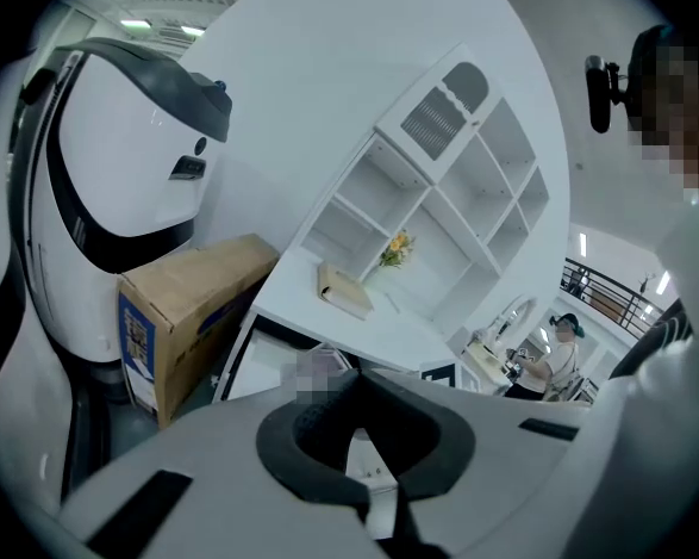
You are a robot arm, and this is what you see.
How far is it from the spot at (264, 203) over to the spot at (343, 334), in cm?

70.6 cm

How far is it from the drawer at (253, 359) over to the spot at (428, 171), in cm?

78.7 cm

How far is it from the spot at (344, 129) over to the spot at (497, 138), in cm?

88.1 cm

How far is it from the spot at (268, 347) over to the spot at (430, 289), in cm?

102.6 cm

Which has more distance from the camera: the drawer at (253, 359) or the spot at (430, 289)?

The spot at (430, 289)

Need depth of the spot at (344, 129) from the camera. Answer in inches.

26.7 in

